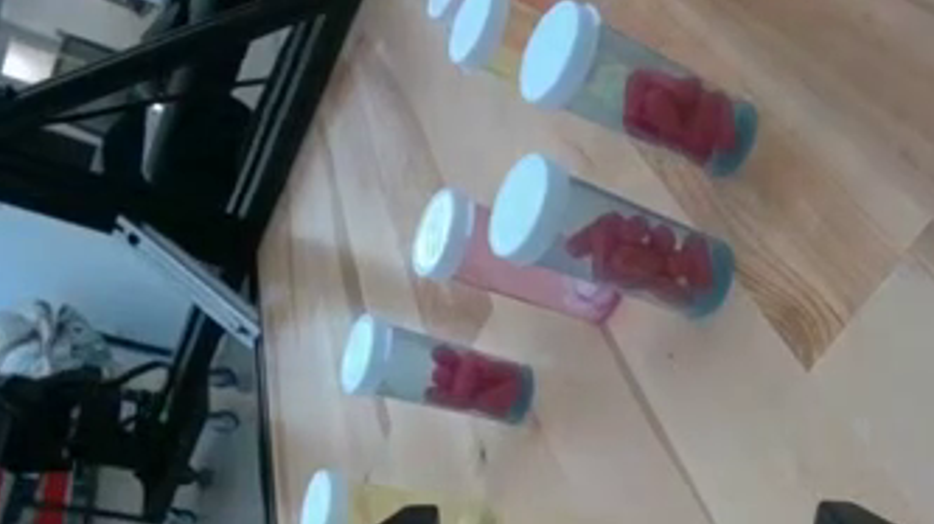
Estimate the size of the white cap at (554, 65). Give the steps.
Real size ≈ 2.7 cm
Opposite edges: (535, 104), (586, 4)
Apparent size = sqrt((586 - 535)^2 + (104 - 4)^2) = 112 px
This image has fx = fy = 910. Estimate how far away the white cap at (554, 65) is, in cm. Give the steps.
Depth = focal length * real size / apparent size = 910 * 2.7 / 112 = 21.9 cm
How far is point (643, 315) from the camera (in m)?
0.27
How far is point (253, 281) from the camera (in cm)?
77.6
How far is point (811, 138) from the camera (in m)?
0.23
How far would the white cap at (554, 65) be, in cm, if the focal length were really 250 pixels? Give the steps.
Depth = focal length * real size / apparent size = 250 * 2.7 / 112 = 6.0 cm
